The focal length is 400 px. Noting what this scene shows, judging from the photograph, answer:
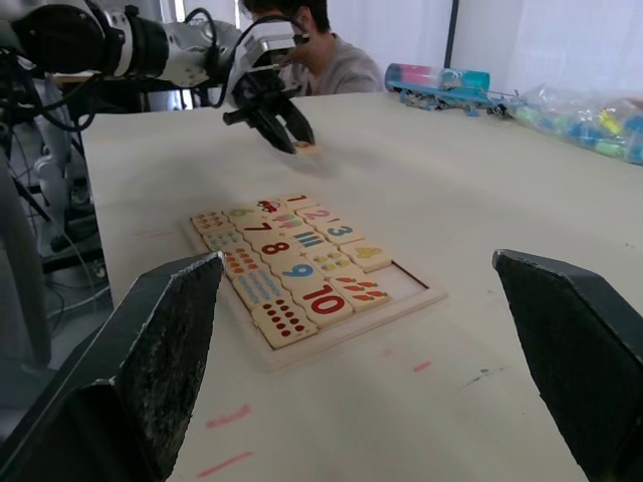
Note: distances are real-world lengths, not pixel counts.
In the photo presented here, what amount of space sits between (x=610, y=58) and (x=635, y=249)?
624mm

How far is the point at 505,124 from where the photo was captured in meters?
0.685

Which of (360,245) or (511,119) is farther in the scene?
(511,119)

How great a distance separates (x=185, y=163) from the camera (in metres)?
0.485

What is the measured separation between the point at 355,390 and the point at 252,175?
311mm

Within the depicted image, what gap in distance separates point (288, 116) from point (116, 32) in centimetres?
18.4

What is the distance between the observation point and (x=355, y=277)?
0.880 feet

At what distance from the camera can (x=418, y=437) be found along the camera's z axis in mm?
170

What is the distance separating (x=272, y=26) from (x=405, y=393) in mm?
367

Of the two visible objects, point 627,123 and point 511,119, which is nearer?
point 627,123

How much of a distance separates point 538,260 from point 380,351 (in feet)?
0.456

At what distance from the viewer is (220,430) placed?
0.173 meters

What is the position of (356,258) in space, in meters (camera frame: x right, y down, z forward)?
(0.026, 0.013, 0.289)

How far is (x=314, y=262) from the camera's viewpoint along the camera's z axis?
284 mm

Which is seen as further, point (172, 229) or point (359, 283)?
point (172, 229)

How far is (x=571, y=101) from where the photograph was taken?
59.8cm

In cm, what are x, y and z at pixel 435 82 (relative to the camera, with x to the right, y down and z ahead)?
(24.6, -34.2, 83.6)

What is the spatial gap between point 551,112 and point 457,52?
0.445m

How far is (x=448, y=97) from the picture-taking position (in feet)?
2.588

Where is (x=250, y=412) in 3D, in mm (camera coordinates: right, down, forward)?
(-33, 79, 181)

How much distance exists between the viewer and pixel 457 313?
9.46 inches

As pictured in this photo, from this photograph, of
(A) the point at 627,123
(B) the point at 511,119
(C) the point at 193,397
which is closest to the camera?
(C) the point at 193,397

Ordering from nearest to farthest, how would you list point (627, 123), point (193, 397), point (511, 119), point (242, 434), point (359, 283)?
point (193, 397) → point (242, 434) → point (359, 283) → point (627, 123) → point (511, 119)
